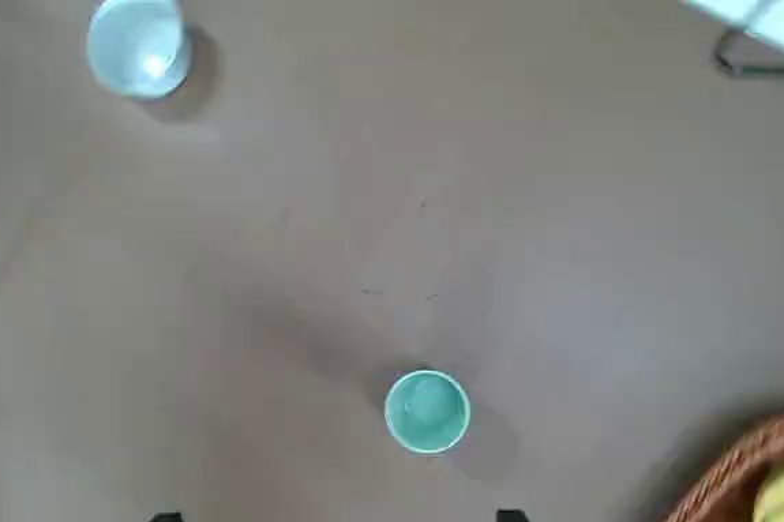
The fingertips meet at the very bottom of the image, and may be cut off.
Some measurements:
<question>The cup at (424, 410) — left of the gripper or not?</question>
<answer>no</answer>
<question>distance camera the cup at (424, 410)
(Unit: inches) Number only.</question>
<answer>22</answer>
